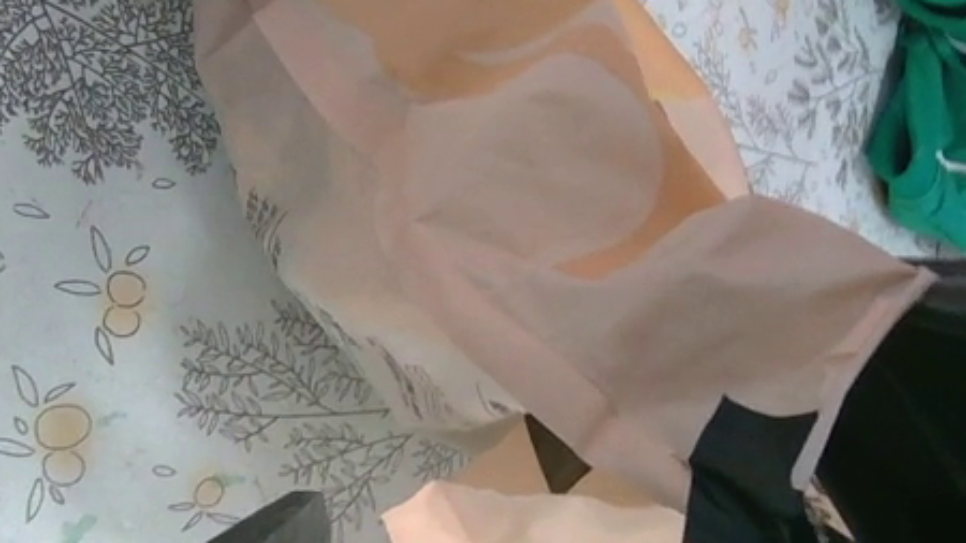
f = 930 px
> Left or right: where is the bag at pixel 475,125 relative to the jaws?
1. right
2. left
2
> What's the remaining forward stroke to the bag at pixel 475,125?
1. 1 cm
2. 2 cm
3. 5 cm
3
